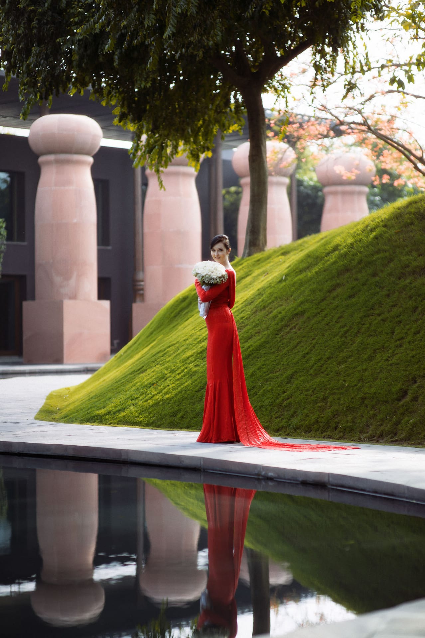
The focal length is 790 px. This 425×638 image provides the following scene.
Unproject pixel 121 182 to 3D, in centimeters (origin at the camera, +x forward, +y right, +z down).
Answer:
(3444, -398, -597)

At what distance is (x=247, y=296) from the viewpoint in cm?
1396

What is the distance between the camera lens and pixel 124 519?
558cm

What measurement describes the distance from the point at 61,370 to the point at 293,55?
492 inches

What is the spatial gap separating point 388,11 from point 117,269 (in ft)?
69.0

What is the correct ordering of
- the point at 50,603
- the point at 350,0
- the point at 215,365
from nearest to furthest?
1. the point at 50,603
2. the point at 215,365
3. the point at 350,0

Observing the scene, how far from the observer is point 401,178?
74.9ft

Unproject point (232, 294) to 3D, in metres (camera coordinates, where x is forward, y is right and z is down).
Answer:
(8.80, 0.23, -0.27)

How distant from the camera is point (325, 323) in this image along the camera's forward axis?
1135 cm

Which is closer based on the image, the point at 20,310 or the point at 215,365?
the point at 215,365

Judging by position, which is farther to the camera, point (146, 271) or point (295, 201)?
point (295, 201)

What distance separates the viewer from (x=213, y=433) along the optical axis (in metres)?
8.80

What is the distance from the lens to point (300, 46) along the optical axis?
15664 mm

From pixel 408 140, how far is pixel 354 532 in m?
15.2

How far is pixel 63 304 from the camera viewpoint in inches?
1035

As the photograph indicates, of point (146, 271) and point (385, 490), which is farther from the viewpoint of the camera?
point (146, 271)

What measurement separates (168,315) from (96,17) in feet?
20.1

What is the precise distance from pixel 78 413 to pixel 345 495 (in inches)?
273

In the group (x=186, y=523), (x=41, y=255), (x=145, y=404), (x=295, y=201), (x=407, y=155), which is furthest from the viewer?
(x=295, y=201)

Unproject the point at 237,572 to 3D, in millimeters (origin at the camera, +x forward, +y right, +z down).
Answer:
(4207, 134, 1349)

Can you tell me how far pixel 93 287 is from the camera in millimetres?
27203

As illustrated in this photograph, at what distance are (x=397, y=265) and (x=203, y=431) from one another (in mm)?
4463

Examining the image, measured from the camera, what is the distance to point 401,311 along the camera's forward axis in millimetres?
10719
